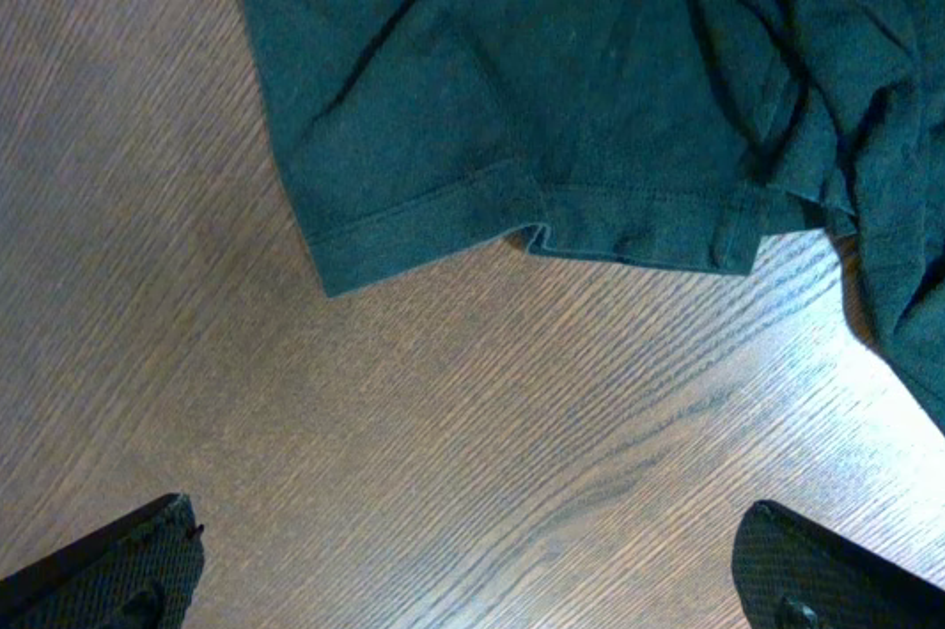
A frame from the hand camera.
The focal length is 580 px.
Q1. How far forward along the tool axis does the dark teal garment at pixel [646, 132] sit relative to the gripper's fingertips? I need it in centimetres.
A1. 13.4 centimetres

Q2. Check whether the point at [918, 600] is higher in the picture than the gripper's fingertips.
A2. no

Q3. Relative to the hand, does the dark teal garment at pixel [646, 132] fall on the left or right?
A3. right

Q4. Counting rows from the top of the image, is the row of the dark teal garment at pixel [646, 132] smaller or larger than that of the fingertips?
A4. smaller

